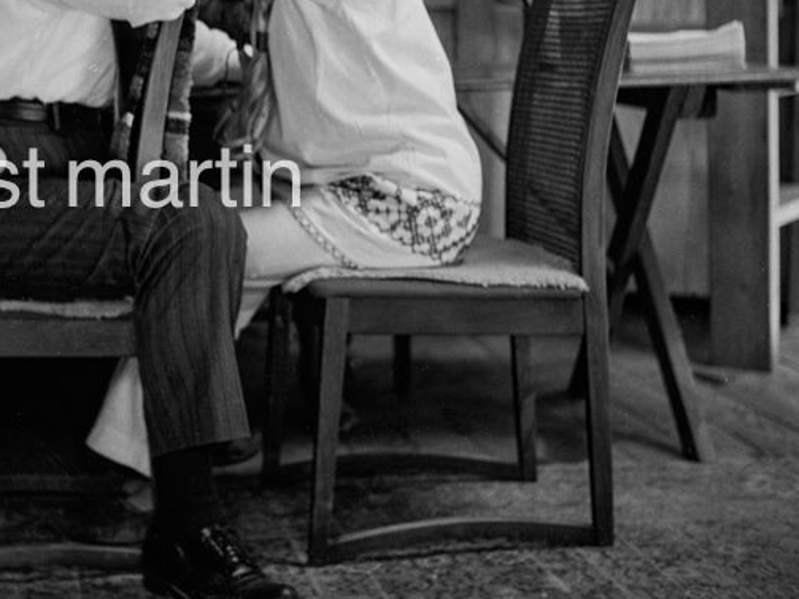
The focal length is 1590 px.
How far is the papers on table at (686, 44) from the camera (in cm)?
333.4
